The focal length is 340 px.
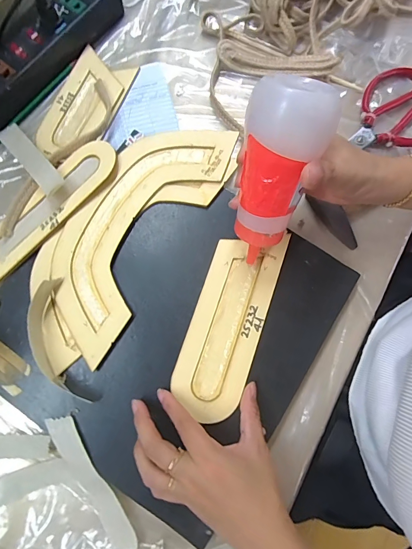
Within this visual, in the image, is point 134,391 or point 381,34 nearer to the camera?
point 134,391

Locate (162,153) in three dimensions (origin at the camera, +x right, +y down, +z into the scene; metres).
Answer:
(-0.048, -0.133, 0.374)

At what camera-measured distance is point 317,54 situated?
412mm

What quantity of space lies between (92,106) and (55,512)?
438 mm

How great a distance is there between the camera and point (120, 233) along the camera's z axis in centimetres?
35.6

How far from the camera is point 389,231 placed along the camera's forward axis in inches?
15.51

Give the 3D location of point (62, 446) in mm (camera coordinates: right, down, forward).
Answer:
(-137, 164, 325)

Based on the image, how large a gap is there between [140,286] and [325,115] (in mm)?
226

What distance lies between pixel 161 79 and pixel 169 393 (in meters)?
0.370

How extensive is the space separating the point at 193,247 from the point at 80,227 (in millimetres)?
121

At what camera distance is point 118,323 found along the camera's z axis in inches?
13.26

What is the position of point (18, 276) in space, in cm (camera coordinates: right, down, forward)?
(-19.6, 0.2, 35.6)

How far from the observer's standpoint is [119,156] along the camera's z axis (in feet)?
1.222

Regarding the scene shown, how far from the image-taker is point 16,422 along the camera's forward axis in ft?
1.109

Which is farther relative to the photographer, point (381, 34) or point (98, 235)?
point (381, 34)

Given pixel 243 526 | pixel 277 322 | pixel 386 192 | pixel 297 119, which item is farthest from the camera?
pixel 277 322

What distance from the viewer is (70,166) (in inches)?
14.89

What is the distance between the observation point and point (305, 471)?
0.344m

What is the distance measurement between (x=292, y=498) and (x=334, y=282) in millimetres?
221

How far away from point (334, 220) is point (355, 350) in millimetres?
143

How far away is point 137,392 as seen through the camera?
332mm

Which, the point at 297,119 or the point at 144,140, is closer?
the point at 297,119

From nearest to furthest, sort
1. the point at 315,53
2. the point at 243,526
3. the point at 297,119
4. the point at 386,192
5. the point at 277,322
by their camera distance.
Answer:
the point at 297,119 < the point at 243,526 < the point at 386,192 < the point at 277,322 < the point at 315,53
